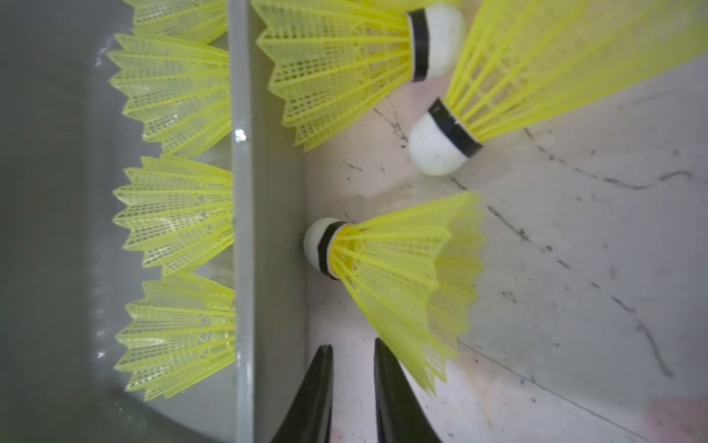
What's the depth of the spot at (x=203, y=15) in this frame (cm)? 13.7 centimeters.
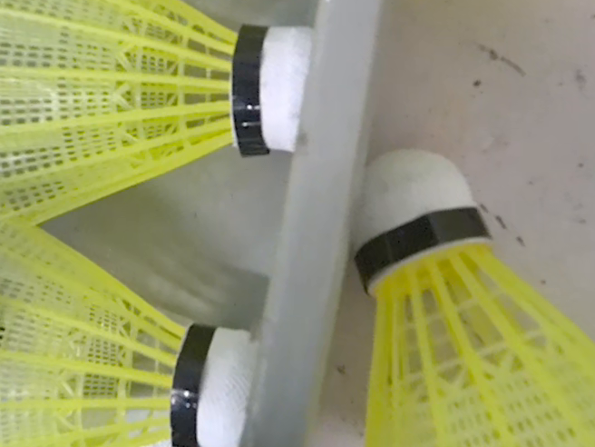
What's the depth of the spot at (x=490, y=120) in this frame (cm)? 13.6 centimeters.
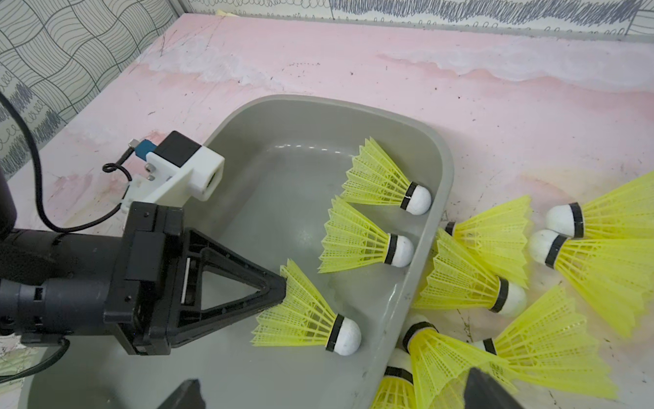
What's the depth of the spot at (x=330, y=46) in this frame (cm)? 50.7 centimeters.
